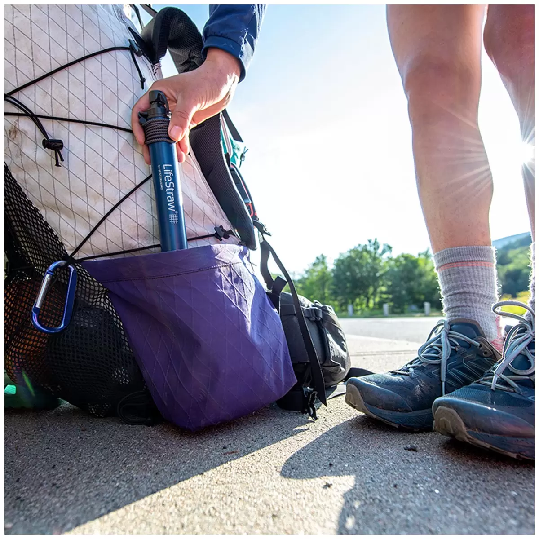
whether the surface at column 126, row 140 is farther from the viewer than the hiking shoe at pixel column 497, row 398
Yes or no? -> Yes
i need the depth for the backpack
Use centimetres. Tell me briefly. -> Roughly 54.8 centimetres.
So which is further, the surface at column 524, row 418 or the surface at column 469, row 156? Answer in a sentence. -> The surface at column 469, row 156 is further.
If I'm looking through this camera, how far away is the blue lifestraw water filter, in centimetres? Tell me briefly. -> Around 59.3 centimetres.
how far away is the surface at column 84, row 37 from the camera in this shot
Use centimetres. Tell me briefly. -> 59.8 centimetres.
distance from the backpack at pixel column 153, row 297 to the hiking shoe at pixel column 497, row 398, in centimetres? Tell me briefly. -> Around 36.2 centimetres.
